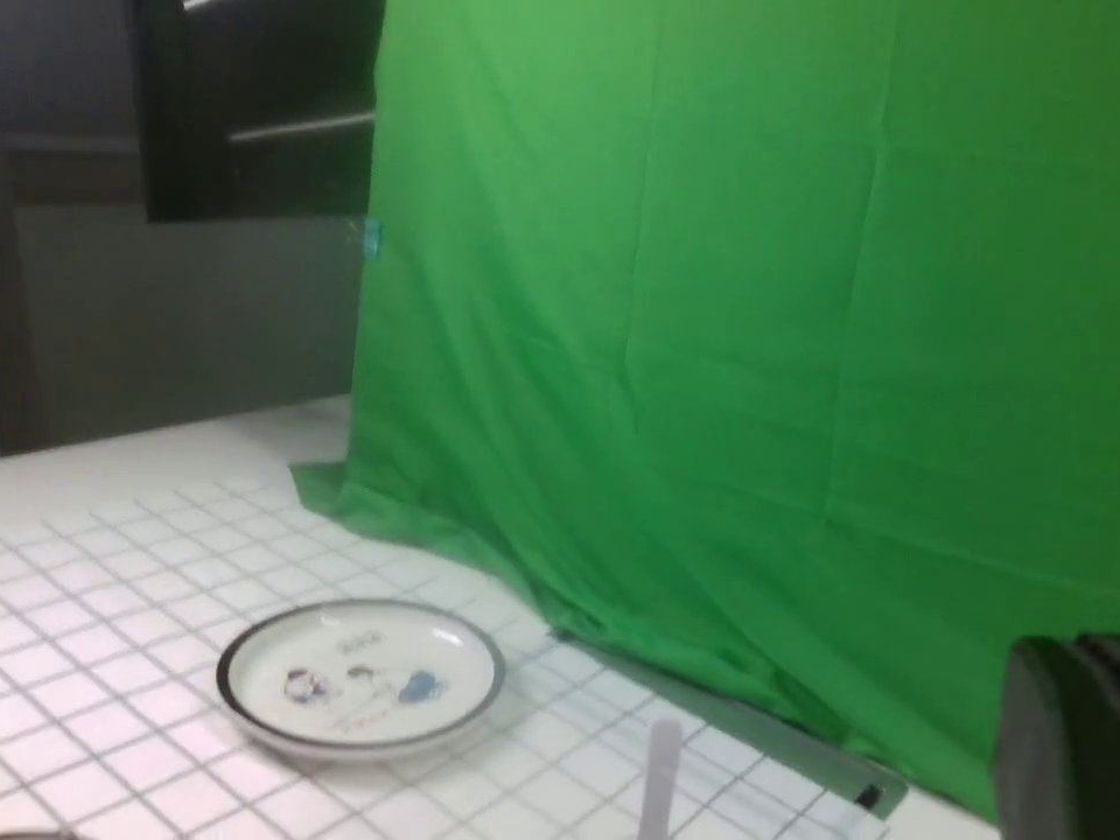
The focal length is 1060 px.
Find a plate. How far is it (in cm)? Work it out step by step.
Location: (356, 678)
Edge pixels: (217, 680), (502, 680)
Apparent span = 502 − 217 = 285 px
True span ≈ 18.4 cm
Distance from the camera = focal length × true span / apparent span = 1060 × 18.4 / 285 = 68.4 cm
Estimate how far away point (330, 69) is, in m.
1.03
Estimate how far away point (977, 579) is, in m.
0.70
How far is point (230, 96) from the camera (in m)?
1.06
